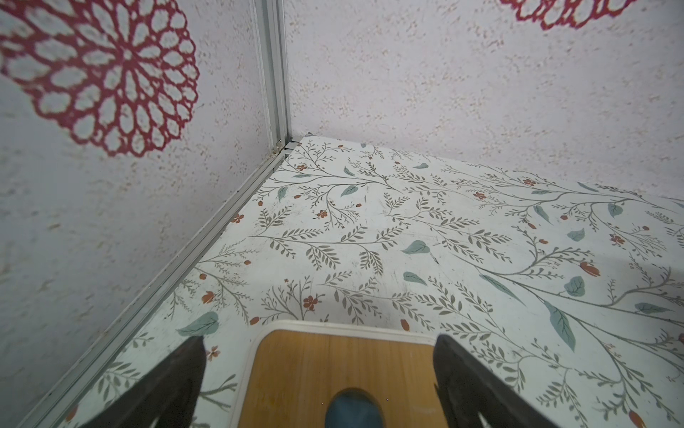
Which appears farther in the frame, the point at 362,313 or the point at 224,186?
the point at 224,186

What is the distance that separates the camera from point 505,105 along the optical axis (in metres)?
0.34

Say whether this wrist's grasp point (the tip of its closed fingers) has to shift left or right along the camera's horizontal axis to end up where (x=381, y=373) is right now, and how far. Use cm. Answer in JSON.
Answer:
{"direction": "right", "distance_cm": 2.9}

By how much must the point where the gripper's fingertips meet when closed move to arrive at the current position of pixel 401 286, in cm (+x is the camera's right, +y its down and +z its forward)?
(7.2, 1.6, 13.2)

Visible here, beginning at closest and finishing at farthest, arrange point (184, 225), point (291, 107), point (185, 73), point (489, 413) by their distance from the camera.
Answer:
point (489, 413)
point (185, 73)
point (184, 225)
point (291, 107)

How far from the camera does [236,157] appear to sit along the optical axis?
0.41 meters

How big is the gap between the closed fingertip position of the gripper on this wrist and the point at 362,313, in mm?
124

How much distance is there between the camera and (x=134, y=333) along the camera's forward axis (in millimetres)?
203

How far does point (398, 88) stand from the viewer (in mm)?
377

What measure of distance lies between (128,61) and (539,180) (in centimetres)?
51.2

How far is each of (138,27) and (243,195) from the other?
192 mm

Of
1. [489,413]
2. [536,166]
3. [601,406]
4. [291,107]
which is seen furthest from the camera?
[291,107]

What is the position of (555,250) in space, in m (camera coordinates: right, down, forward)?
(0.244, 0.039, 0.252)

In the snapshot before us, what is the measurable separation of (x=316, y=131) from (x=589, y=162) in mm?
432

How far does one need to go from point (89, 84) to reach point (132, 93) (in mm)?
36

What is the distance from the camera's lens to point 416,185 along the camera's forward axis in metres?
0.33

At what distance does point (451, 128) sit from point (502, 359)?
0.31 meters

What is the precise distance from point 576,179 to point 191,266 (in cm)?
51.2

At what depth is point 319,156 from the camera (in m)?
0.39

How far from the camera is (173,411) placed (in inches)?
2.40

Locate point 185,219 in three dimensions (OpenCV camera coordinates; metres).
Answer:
(-0.192, 0.011, 0.329)

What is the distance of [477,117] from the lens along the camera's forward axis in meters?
0.36

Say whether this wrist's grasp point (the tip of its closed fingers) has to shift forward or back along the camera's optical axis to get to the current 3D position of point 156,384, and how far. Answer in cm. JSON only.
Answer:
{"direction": "back", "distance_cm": 3.3}

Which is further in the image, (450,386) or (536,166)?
(536,166)

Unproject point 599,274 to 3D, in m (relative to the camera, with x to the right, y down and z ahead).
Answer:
(0.266, 0.057, 0.232)

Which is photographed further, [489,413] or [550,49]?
[550,49]

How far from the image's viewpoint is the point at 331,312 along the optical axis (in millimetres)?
211
